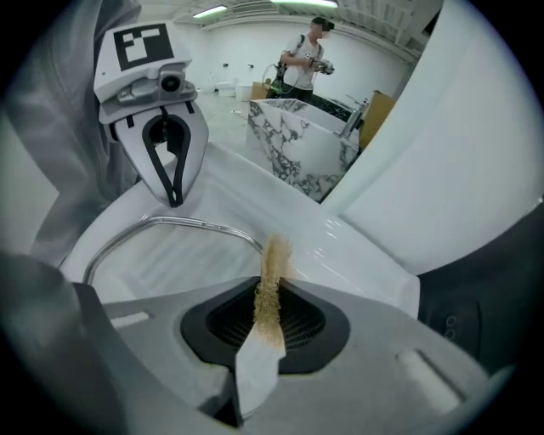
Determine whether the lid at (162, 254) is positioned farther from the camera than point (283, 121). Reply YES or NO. NO.
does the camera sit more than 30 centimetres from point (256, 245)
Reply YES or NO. NO.
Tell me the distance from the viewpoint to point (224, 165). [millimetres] Roughly 192 millimetres.
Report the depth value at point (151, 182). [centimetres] Roughly 8.9 centimetres.
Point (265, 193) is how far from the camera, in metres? Roughly 0.183 metres.
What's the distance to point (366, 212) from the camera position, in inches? Roughly 6.9 inches.
